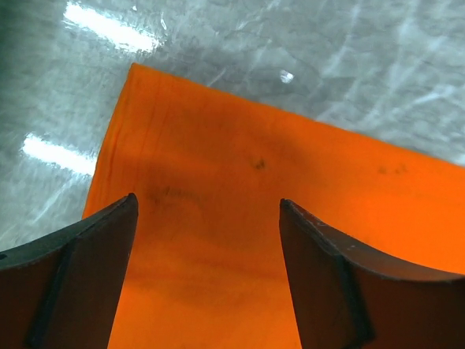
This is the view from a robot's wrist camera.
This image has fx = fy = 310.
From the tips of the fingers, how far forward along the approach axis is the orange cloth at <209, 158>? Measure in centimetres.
3.2
